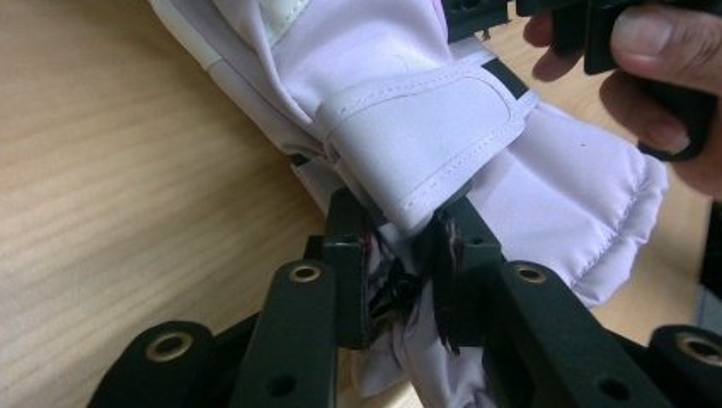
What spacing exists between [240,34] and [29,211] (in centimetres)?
8.2

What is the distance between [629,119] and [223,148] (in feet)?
0.577

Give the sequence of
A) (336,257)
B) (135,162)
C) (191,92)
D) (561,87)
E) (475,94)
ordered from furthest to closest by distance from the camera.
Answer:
(561,87)
(191,92)
(135,162)
(475,94)
(336,257)

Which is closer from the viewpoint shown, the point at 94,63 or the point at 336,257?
the point at 336,257

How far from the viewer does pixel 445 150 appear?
9.1 cm

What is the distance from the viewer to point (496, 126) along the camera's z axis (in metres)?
0.103

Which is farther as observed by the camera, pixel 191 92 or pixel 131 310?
pixel 191 92

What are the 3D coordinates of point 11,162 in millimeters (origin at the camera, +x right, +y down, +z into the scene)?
(-108, -13, 113)

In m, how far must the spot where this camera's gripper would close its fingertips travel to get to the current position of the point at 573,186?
0.083

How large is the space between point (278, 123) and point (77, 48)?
0.096 metres

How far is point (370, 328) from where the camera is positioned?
0.092m

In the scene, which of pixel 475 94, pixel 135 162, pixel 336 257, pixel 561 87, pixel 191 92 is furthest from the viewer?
pixel 561 87

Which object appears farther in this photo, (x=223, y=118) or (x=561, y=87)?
(x=561, y=87)

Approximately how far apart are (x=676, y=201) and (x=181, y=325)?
0.360 m

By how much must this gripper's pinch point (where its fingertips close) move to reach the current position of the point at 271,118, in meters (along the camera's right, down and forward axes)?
(-0.037, -0.034, 0.001)

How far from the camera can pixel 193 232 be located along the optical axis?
0.125 meters

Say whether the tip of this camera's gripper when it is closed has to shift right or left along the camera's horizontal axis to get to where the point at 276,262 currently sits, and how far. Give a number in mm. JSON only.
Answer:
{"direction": "left", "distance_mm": 40}

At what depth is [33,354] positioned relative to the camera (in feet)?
0.307

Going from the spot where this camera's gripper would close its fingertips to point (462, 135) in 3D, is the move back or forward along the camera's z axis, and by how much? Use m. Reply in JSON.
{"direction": "back", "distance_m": 0.018}

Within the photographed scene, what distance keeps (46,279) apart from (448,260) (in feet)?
0.359

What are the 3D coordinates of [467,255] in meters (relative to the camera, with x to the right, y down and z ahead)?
(0.022, 0.011, 0.077)

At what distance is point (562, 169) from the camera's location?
15.2 cm

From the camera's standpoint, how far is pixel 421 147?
8.9cm

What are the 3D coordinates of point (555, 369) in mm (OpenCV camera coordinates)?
(27, 23, 51)

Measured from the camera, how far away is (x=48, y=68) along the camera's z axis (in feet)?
0.436

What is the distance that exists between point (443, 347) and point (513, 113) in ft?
0.233

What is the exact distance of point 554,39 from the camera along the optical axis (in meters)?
0.165
